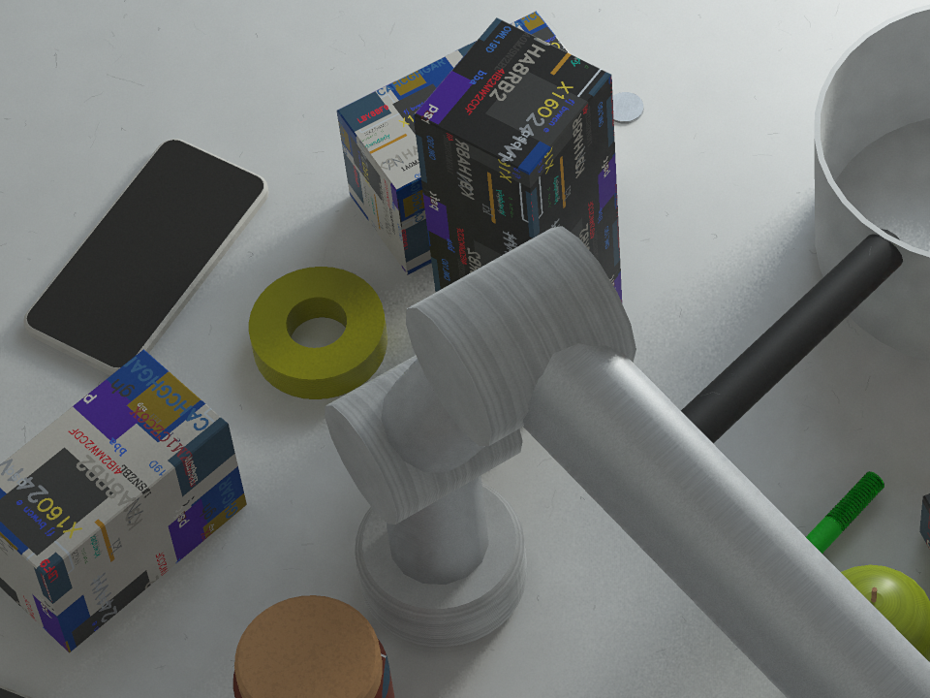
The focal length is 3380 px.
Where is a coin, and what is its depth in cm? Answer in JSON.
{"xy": [627, 108], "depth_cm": 184.8}
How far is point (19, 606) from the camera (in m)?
1.699
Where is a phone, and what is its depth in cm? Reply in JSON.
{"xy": [146, 256], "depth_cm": 180.5}
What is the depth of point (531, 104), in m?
1.604
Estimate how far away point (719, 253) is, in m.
1.792
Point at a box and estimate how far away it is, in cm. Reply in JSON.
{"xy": [517, 154], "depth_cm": 158.8}
